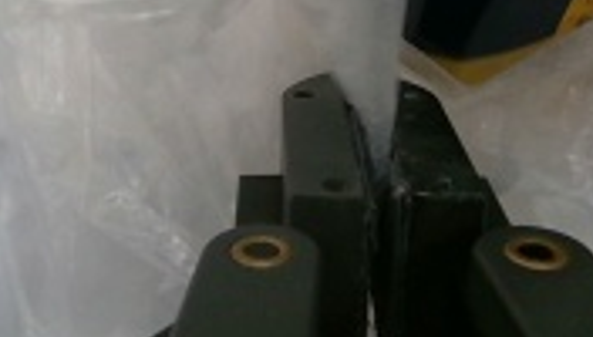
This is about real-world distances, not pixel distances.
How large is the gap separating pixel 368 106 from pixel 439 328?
0.033 meters

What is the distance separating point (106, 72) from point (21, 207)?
0.027 metres

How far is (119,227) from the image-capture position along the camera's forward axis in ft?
0.364

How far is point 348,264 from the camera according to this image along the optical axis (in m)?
0.078

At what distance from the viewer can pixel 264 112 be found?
0.114 metres

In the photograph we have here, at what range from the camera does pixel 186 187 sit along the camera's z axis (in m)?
0.114

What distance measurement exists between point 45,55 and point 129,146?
0.081ft

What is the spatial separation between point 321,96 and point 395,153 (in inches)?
0.71

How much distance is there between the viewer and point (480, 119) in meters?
0.131

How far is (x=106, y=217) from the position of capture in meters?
0.112

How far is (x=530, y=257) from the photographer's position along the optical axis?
0.241 ft

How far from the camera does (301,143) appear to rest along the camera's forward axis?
0.088 metres

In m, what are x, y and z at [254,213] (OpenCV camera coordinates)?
(-0.005, 0.005, 0.087)

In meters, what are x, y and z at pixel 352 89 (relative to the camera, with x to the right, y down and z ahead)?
(0.008, -0.011, 0.103)

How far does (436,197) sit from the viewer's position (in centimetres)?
7.7

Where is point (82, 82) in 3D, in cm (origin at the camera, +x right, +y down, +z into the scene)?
(-3.6, -1.5, 12.3)
